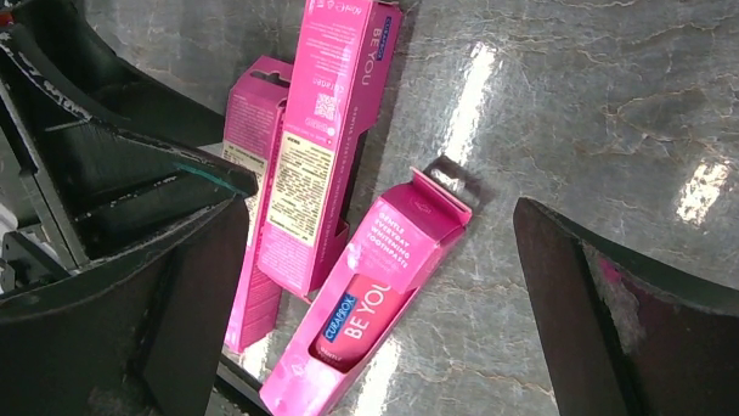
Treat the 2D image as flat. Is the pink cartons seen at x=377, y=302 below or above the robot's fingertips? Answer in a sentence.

In the 2D image, the pink cartons seen at x=377, y=302 is below the robot's fingertips.

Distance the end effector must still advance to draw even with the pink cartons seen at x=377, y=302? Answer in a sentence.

The fingertips would draw even with the pink cartons seen at x=377, y=302 after a forward move of 16 mm.

